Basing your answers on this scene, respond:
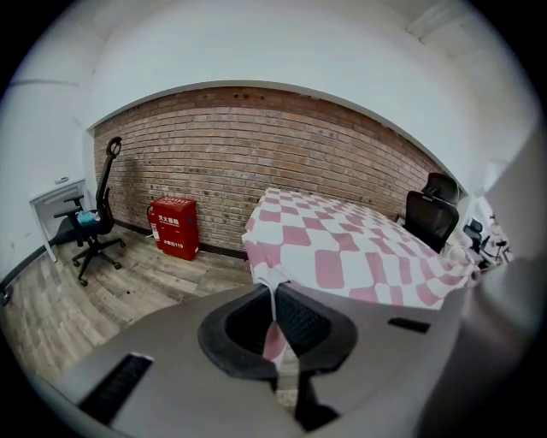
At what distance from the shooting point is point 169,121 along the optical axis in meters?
0.785

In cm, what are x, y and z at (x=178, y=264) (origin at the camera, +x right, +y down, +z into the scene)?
(-88.7, 42.7, 102.5)

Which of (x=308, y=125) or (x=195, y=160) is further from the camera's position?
(x=195, y=160)

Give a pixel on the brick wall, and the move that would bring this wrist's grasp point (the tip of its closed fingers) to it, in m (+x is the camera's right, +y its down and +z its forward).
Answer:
(257, 145), offset (-0.118, -0.600, 0.771)

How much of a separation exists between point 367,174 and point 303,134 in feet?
2.078

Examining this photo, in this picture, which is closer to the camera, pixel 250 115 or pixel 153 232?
pixel 250 115

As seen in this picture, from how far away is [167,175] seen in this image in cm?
97.5

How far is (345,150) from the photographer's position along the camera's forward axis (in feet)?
2.813

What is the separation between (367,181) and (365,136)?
37.8cm

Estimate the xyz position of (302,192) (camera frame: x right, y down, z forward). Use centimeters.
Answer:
(24.3, -21.9, 100.4)

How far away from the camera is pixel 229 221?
112.9 centimetres

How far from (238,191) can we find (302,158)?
562 mm

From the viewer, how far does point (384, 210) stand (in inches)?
40.53

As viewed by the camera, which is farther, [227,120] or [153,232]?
[153,232]

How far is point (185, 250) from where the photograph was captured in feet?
3.410

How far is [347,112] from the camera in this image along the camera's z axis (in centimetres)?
73.9

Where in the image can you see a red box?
(173, 227)

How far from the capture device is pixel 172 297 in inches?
28.81

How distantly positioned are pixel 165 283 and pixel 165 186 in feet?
2.893
